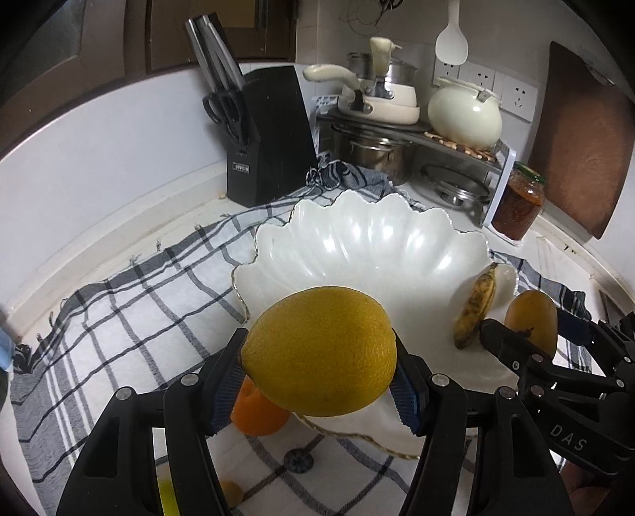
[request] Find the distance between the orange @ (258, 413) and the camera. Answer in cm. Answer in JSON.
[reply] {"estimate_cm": 14.4}
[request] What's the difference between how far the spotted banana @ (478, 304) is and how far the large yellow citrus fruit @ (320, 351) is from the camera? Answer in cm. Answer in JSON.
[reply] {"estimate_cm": 13.2}
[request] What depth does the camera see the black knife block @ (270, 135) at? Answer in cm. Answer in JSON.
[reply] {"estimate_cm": 31.9}
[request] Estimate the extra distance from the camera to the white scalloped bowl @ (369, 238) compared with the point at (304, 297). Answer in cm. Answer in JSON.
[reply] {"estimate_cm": 20.5}
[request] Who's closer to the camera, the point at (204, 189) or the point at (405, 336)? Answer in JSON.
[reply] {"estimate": "point at (405, 336)"}
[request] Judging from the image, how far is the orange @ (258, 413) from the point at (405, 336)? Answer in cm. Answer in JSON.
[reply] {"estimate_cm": 15.8}
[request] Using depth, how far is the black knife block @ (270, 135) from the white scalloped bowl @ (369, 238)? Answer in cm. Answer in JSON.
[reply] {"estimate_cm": 21.0}
